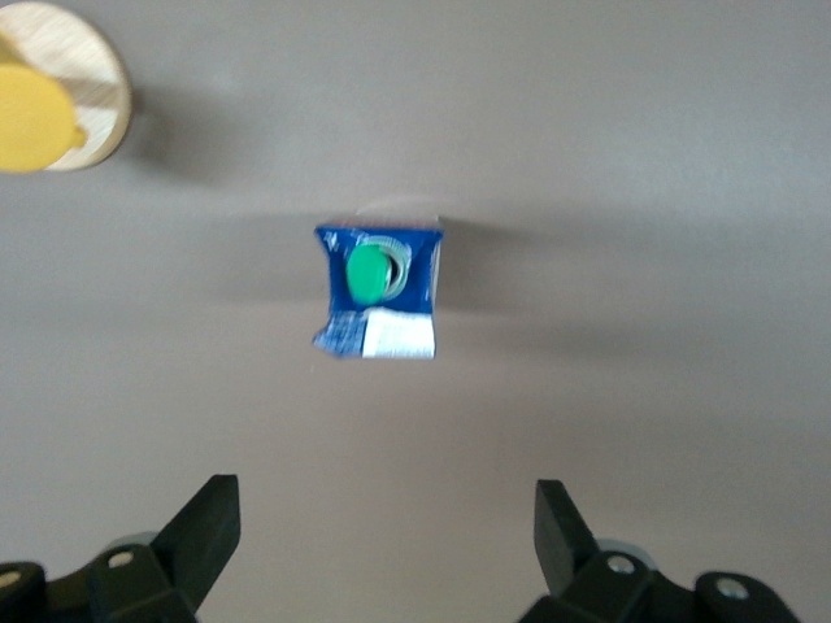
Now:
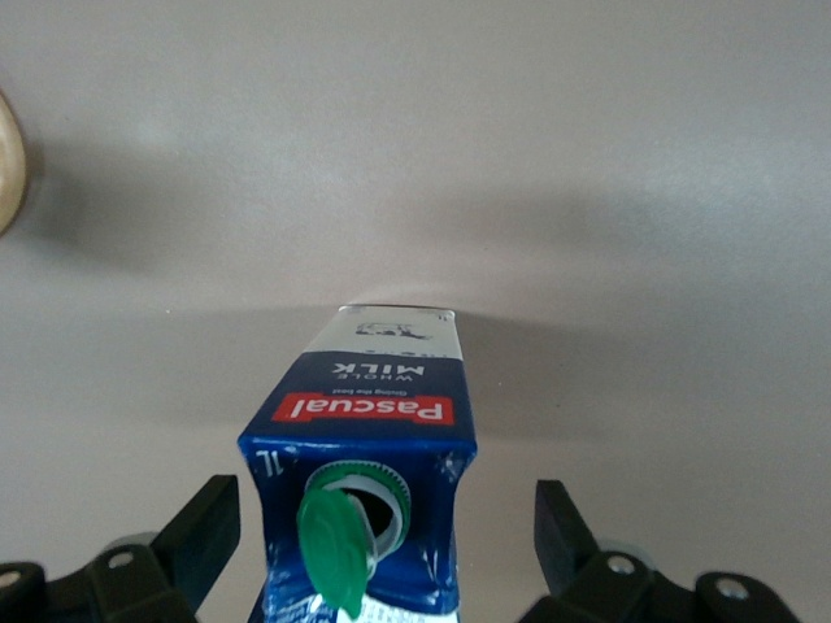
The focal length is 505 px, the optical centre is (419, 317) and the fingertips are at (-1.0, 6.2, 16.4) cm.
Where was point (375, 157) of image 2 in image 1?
[383, 104]
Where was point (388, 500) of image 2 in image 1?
[398, 261]
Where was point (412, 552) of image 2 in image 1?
[408, 291]
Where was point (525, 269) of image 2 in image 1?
[490, 186]
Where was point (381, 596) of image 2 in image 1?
[392, 307]
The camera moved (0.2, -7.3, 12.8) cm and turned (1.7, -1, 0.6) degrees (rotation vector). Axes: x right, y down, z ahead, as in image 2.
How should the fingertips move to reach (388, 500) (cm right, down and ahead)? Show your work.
Same point in image 1: (398, 261)
Lens distortion: small
Corrected for the turn = (398, 261) rotated by (-1.7, 1, -0.6) degrees = (406, 276)
Shift in y = 276 - 500 = -224 px
Pixels from centre = 276 - 317 = -41 px
Depth = (focal length · move down - pixels from centre · move ahead) / shift = (505 · (-7.3) - (-41) · 12.8) / (-224) = (-3686.5 - (-524.8)) / (-224) = -3161.7 / (-224) = 14.1 cm
Right of the camera = (x - centre x) · depth / focal length = (388 - 419) · 14.1 / 505 = -0.9 cm
Down from the camera = (y - centre y) · depth / focal length = (500 - 317) · 14.1 / 505 = 5.1 cm
From the fingertips = (right, down, depth) - fingertips = (-0.9, 5.1, 14.1) - (-1.0, 6.2, 16.4) = (0.1, -1.1, -2.3) cm
Between the fingers? maybe
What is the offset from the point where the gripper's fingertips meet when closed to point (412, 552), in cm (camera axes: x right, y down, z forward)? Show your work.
Same point in image 1: (408, 291)
Lens distortion: small
Corrected for the turn = (408, 291) rotated by (-1.7, 1, -0.6) degrees = (417, 306)
Shift in y = 306 - 552 = -246 px
Pixels from centre = 306 - 317 = -11 px
Depth = (focal length · move down - pixels from centre · move ahead) / shift = (505 · (-7.3) - (-11) · 12.8) / (-246) = (-3686.5 - (-140.8)) / (-246) = -3545.7 / (-246) = 14.4 cm
Right of the camera = (x - centre x) · depth / focal length = (412 - 419) · 14.4 / 505 = -0.2 cm
Down from the camera = (y - centre y) · depth / focal length = (552 - 317) · 14.4 / 505 = 6.7 cm
From the fingertips = (right, down, depth) - fingertips = (-0.2, 6.7, 14.4) - (-1.0, 6.2, 16.4) = (0.8, 0.5, -2.0) cm
Between the fingers? yes
